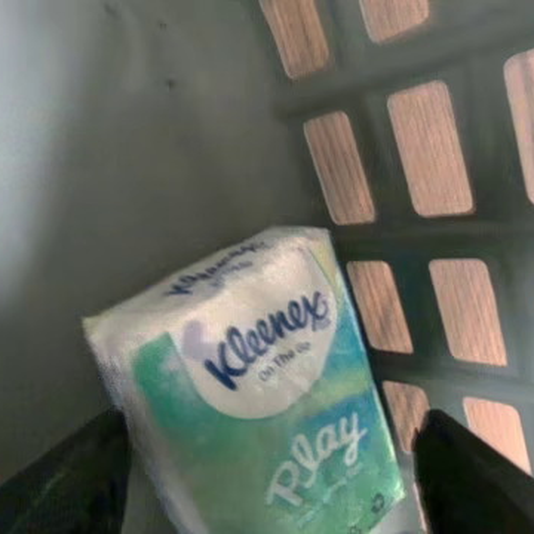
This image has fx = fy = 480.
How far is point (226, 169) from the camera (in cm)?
11.2
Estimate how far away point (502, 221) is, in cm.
8.8
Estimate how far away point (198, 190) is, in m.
0.109
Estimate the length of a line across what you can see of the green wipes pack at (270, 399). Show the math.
True size ≈ 5.0 cm
Endpoints: (139, 451), (367, 361)
Size in pixels = √((367 − 139)² + (451 − 361)²) = 245 px
